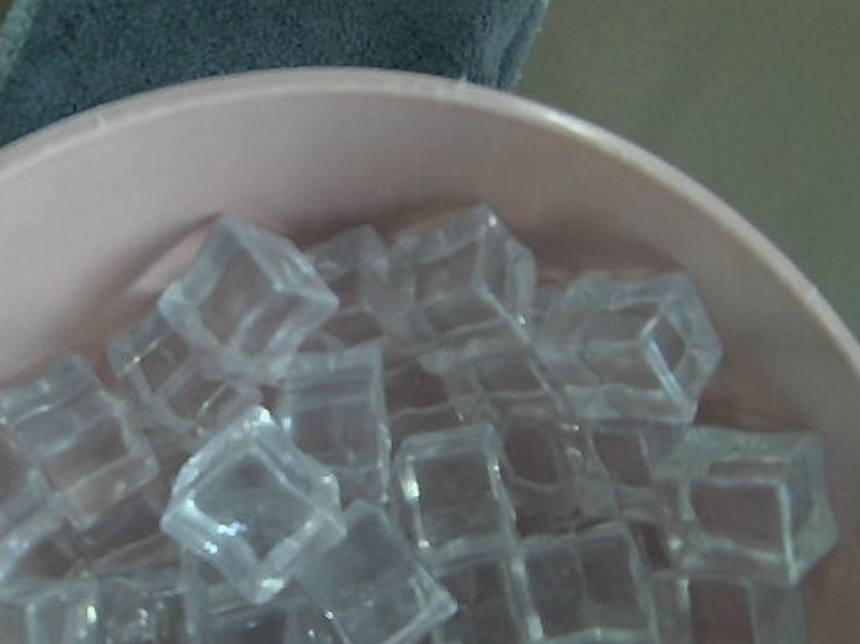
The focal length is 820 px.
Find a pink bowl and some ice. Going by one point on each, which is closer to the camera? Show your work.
Pink bowl: pixel (4, 271), depth ≈ 12.7 cm
Ice: pixel (253, 507), depth ≈ 15.6 cm
Comparison: 12.7 < 15.6
Closer: pink bowl
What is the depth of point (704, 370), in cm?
14.3
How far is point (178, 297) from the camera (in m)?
0.154
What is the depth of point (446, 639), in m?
0.163
